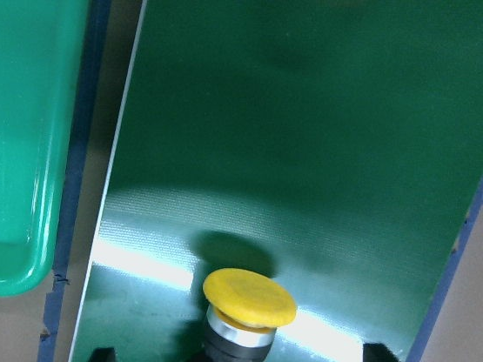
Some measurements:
What depth would a depth sensor at the camera report for the yellow button at (244, 295)? I need it in cm. Number only.
16
Give me the longest visible dimension of the yellow button at (244, 295). I need it in cm. Number only.
4
